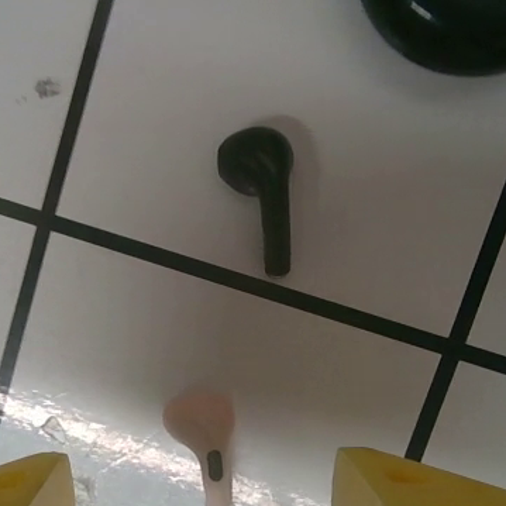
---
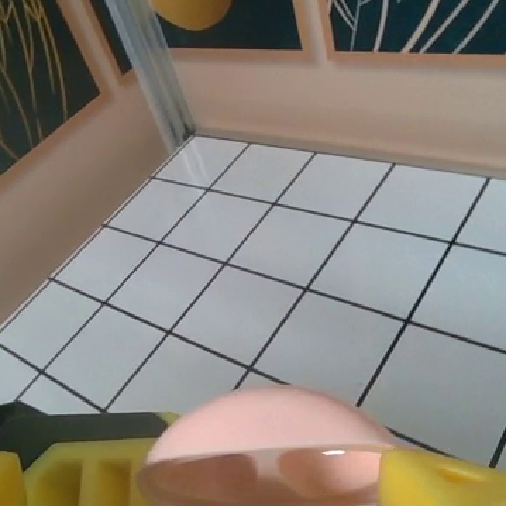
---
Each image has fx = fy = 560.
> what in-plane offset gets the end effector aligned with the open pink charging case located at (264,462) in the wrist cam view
10 millimetres to the right, 2 millimetres up
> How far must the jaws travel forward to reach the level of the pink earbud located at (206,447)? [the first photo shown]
~31 millimetres
